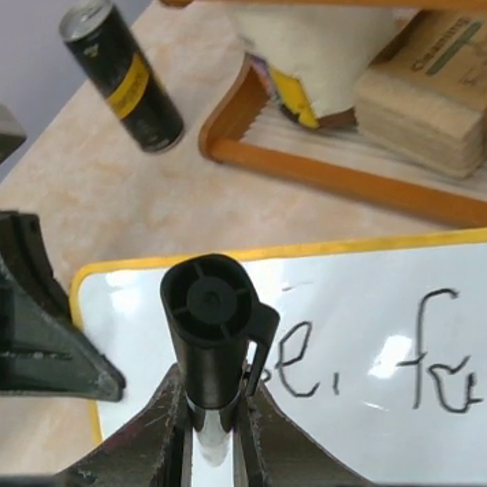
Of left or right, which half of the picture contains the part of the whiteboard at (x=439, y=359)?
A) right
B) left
A) right
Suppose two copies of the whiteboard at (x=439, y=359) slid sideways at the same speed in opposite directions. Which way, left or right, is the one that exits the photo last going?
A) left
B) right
A) left
